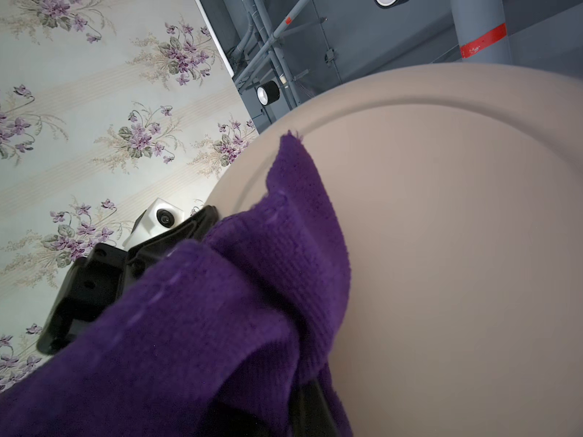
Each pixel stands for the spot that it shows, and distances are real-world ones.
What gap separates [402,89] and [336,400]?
0.13m

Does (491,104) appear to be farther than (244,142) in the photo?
No

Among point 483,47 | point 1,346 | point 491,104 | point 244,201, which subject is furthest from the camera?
point 483,47

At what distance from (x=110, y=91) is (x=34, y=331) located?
0.44 meters

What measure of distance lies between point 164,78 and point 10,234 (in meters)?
0.39

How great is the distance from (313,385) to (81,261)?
0.18 metres

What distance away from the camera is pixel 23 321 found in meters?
0.41

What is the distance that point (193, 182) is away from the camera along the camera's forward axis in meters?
0.56

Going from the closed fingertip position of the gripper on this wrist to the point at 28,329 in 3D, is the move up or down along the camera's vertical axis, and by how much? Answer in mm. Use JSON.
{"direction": "down", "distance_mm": 134}

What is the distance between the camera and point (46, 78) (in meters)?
0.41

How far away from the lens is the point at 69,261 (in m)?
0.44

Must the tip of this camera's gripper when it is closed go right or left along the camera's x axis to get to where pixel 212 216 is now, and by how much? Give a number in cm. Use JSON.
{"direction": "left", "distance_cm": 5.4}

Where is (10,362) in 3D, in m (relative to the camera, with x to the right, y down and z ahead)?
(-0.483, 0.231, 0.405)

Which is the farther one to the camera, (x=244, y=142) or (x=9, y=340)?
(x=244, y=142)

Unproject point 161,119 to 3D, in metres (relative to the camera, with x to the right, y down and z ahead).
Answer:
(-0.283, -0.202, 0.520)

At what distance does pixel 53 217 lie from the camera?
42.9 centimetres

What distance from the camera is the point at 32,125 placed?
0.41m

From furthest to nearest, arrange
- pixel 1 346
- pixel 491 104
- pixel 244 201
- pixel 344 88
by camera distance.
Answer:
pixel 1 346 > pixel 244 201 > pixel 344 88 > pixel 491 104

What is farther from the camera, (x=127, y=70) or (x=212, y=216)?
(x=127, y=70)

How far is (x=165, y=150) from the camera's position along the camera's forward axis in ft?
1.73

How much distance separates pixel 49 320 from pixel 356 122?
0.20 metres

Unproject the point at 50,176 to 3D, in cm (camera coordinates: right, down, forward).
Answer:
(-43.5, -7.1, 42.5)

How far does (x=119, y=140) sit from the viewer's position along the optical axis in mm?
480

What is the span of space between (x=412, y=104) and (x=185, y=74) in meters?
0.58

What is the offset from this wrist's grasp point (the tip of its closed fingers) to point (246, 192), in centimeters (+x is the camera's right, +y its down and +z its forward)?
(-2.9, -6.7, 7.5)

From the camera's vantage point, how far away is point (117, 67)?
0.47 m

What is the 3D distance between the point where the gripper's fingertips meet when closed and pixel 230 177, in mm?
123
